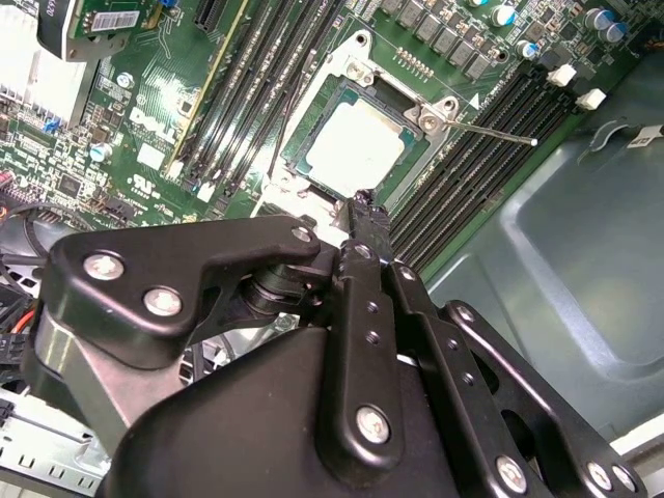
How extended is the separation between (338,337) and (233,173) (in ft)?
0.571

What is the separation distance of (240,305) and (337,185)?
0.136 m

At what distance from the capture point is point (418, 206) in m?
0.241

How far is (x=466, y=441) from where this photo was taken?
0.229ft

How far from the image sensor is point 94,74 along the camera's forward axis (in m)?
0.213

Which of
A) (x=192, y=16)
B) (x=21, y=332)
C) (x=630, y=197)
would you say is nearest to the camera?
(x=630, y=197)

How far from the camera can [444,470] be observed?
7.0 cm

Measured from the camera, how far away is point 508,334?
18.8 centimetres

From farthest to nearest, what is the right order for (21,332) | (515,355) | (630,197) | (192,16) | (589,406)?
(21,332) → (192,16) → (630,197) → (589,406) → (515,355)

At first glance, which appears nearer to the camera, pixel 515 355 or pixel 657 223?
pixel 515 355

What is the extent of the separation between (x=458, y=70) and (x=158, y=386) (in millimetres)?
199

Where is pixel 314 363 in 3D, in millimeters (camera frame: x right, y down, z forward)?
(-3, 22, 79)

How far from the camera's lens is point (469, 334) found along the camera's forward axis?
113 millimetres

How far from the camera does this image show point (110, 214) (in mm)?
255

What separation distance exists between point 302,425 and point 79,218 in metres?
0.252

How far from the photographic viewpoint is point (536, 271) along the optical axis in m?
0.194

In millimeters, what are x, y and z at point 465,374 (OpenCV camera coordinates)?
(28, 27, 86)

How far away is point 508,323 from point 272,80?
0.166 metres

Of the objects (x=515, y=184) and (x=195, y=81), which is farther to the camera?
(x=515, y=184)

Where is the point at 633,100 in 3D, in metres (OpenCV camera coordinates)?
(0.145, -0.070, 0.194)

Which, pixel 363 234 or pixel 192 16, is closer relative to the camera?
pixel 363 234

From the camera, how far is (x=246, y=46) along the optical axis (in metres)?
0.200

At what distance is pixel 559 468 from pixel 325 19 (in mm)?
197
